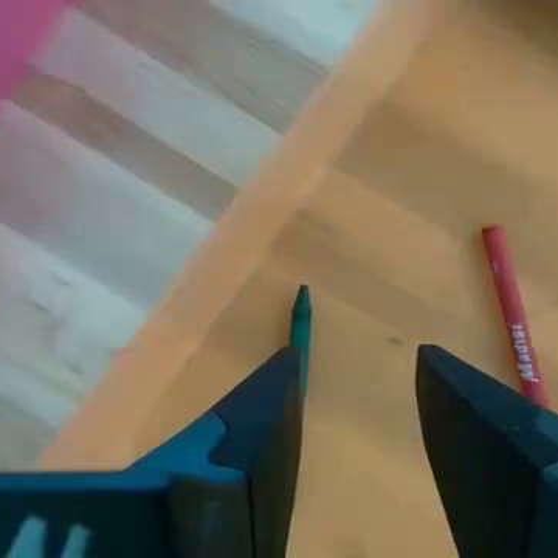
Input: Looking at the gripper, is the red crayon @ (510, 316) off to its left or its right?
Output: right
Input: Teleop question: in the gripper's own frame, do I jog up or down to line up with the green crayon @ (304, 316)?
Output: down
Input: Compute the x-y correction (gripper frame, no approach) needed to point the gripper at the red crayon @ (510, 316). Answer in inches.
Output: right by 2.6 inches, down by 1.1 inches
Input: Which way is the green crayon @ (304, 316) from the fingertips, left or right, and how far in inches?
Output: left by 0.6 inches
